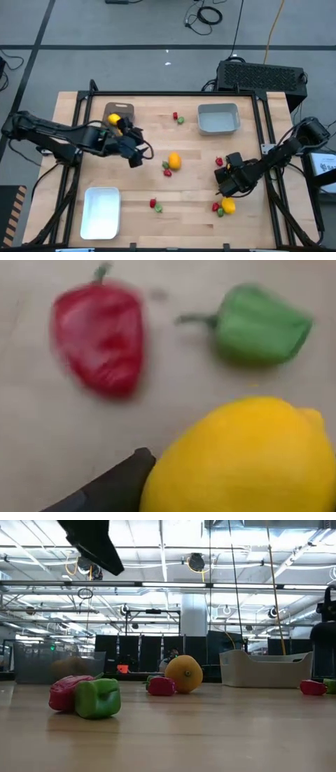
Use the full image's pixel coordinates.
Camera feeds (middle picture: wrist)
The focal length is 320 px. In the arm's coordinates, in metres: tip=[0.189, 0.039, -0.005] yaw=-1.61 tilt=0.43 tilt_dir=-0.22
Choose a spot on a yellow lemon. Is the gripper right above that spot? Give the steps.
Yellow lemon: pixel (239, 495)
Spot straight below the gripper: (244, 463)
Offset right in the picture: about -0.007 m
Offset up in the picture: about -0.004 m
Picture right, in the arm's axes = (cos(yaw), sin(yaw)) = (cos(-1.61), sin(-1.61)) = (-0.039, -0.999)
Picture up, in the arm's axes = (-sin(yaw), cos(yaw)) = (0.999, -0.039)
Move = offset right * picture right + offset up * picture up = -0.007 * (-0.039, -0.999) + (-0.004) * (0.999, -0.039) = (-0.004, 0.007) m
Goal = tip + move = (0.189, 0.039) + (-0.004, 0.007) = (0.185, 0.046) m
Distance to move = sqrt((-0.004)^2 + 0.007^2) = 0.008 m
Lined up (within 0.02 m)? 0.008 < 0.02, so yes
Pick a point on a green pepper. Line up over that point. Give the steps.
Green pepper: pixel (257, 323)
Spot straight below the gripper: (244, 463)
Offset right in the picture: about 0.003 m
Offset up in the picture: about 0.045 m
Picture right, in the arm's axes = (cos(yaw), sin(yaw)) = (cos(-1.61), sin(-1.61)) = (-0.039, -0.999)
Picture up, in the arm's axes = (-sin(yaw), cos(yaw)) = (0.999, -0.039)
Move = offset right * picture right + offset up * picture up = 0.003 * (-0.039, -0.999) + 0.045 * (0.999, -0.039) = (0.045, -0.005) m
Goal = tip + move = (0.189, 0.039) + (0.045, -0.005) = (0.234, 0.034) m
Distance to move = sqrt(0.045^2 + (-0.005)^2) = 0.045 m
Lined up before the move (within 0.02 m)? 0.045 >= 0.02, so no
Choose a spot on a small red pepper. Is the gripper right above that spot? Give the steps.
Small red pepper: pixel (99, 335)
Spot straight below the gripper: (244, 463)
Offset right in the picture: about -0.047 m
Offset up in the picture: about 0.040 m
Picture right, in the arm's axes = (cos(yaw), sin(yaw)) = (cos(-1.61), sin(-1.61)) = (-0.039, -0.999)
Picture up, in the arm's axes = (-sin(yaw), cos(yaw)) = (0.999, -0.039)
Move = offset right * picture right + offset up * picture up = -0.047 * (-0.039, -0.999) + 0.040 * (0.999, -0.039) = (0.042, 0.045) m
Goal = tip + move = (0.189, 0.039) + (0.042, 0.045) = (0.231, 0.084) m
Distance to move = sqrt(0.042^2 + 0.045^2) = 0.062 m
Lined up (within 0.02 m)? 0.062 >= 0.02, so no
